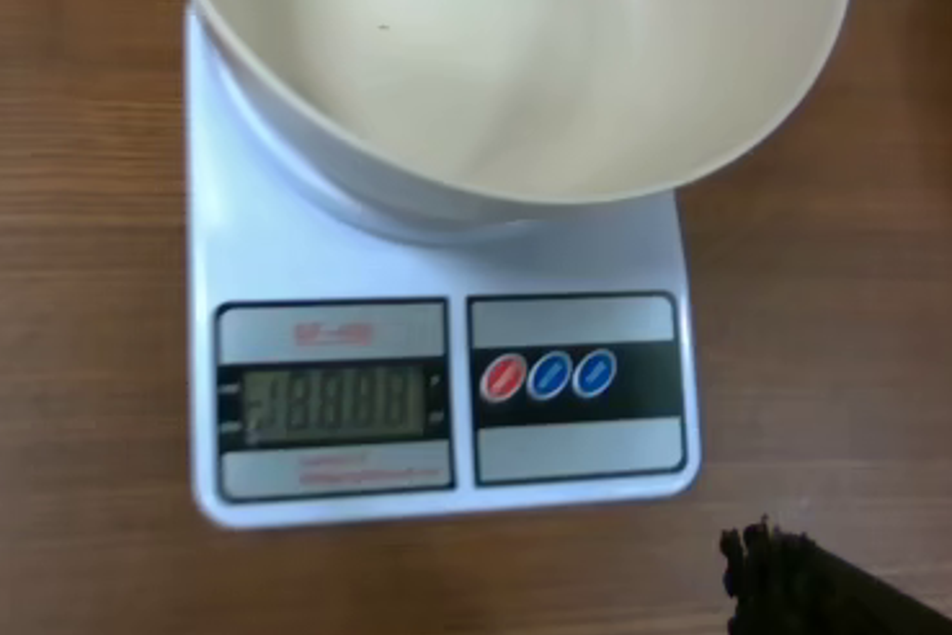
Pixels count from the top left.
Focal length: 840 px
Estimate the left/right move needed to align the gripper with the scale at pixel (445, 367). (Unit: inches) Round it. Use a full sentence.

Compared with the fingertips, the scale at pixel (445, 367) sits off to the side by 1in right.

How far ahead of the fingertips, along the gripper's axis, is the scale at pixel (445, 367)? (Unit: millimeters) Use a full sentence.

Counting only the direction the gripper points, the scale at pixel (445, 367) is ahead of the jaw tips by 136mm.

